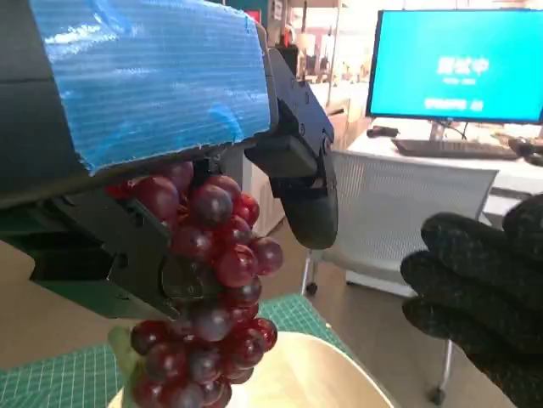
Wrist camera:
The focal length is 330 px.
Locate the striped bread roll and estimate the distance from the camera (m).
not in view
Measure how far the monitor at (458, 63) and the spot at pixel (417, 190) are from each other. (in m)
0.584m
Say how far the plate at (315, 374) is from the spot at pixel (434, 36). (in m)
1.295m
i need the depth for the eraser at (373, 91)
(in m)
no eraser in view
